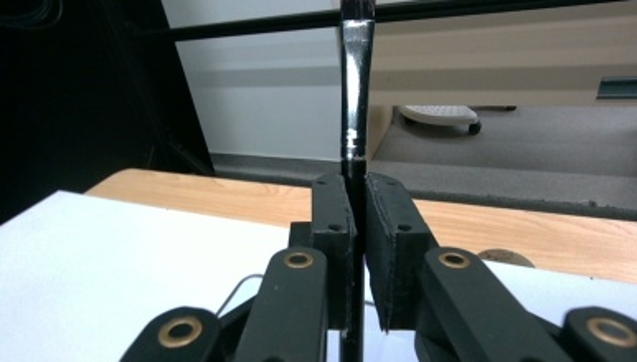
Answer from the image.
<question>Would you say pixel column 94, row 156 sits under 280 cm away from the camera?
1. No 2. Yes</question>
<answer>2. Yes</answer>
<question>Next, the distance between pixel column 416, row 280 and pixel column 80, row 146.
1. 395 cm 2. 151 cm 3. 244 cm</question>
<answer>2. 151 cm</answer>
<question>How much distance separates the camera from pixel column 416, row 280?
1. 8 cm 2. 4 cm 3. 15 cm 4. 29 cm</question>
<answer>1. 8 cm</answer>
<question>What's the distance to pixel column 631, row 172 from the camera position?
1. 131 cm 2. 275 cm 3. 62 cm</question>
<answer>1. 131 cm</answer>
